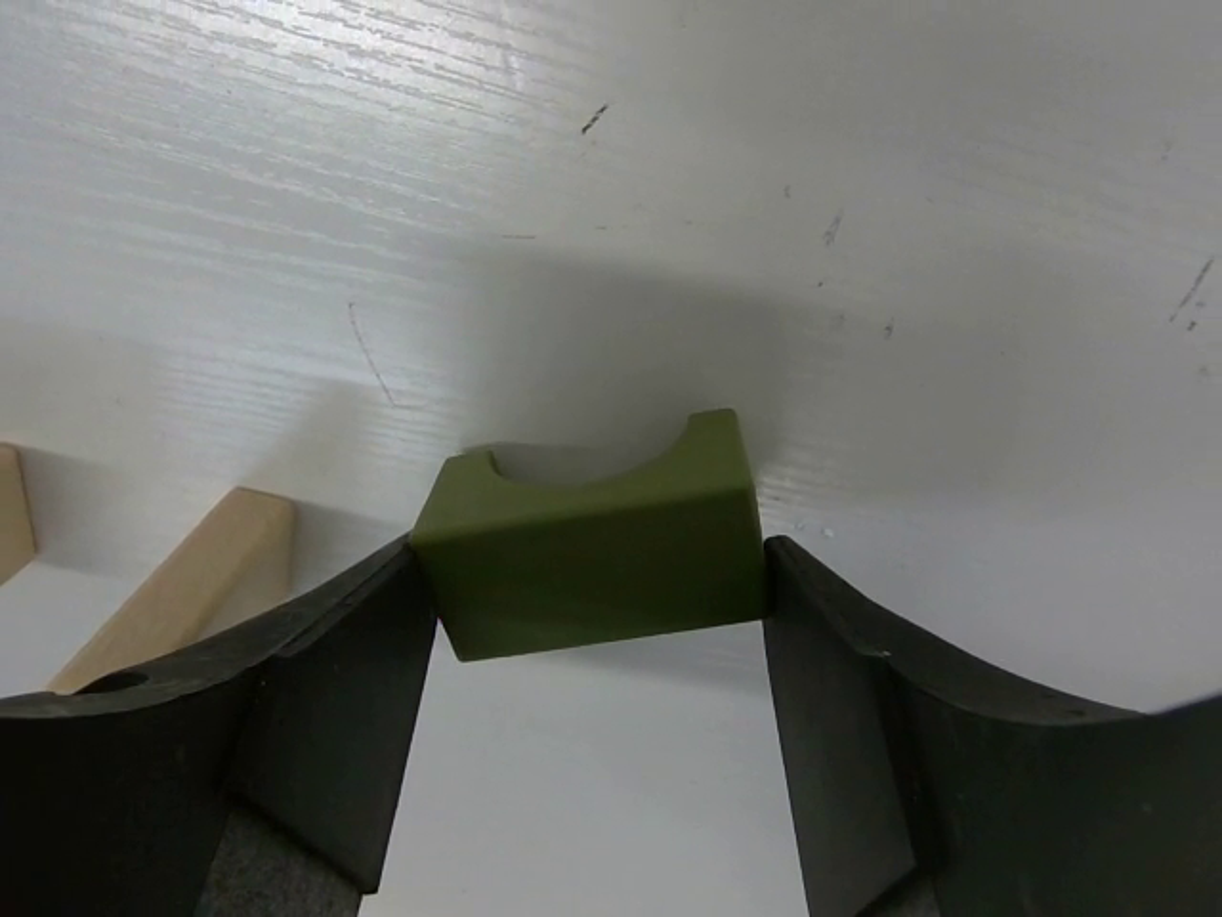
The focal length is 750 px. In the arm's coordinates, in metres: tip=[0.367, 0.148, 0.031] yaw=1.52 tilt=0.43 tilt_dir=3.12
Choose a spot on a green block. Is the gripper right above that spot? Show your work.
Green block: pixel (646, 553)
Where the gripper would land: (598, 549)
Gap right in the picture ≈ 0.009 m
Gap up in the picture ≈ 0.009 m
Picture right, in the arm's axes = (cos(yaw), sin(yaw)) = (cos(1.52), sin(1.52)) = (0.051, 0.999)
Picture up, in the arm's axes = (-sin(yaw), cos(yaw)) = (-0.999, 0.051)
Move = gap right × picture right + gap up × picture up = 0.009 × (0.051, 0.999) + 0.009 × (-0.999, 0.051) = (-0.009, 0.009) m
Goal = tip + move = (0.367, 0.148) + (-0.009, 0.009) = (0.358, 0.157) m
Distance to move = √((-0.009)² + 0.009²) = 0.013 m
Lined up (within 0.02 m)? 0.013 < 0.02, so yes
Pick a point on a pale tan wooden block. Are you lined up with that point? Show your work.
Pale tan wooden block: pixel (14, 511)
Where the gripper would land: (598, 549)
Gap right in the picture ≈ -0.127 m
Gap up in the picture ≈ 0.002 m
Picture right, in the arm's axes = (cos(yaw), sin(yaw)) = (cos(1.52), sin(1.52)) = (0.051, 0.999)
Picture up, in the arm's axes = (-sin(yaw), cos(yaw)) = (-0.999, 0.051)
Move = gap right × picture right + gap up × picture up = -0.127 × (0.051, 0.999) + 0.002 × (-0.999, 0.051) = (-0.008, -0.127) m
Goal = tip + move = (0.367, 0.148) + (-0.008, -0.127) = (0.359, 0.021) m
Distance to move = √((-0.008)² + (-0.127)²) = 0.127 m
Lined up (within 0.02 m)? 0.127 ≥ 0.02, so no
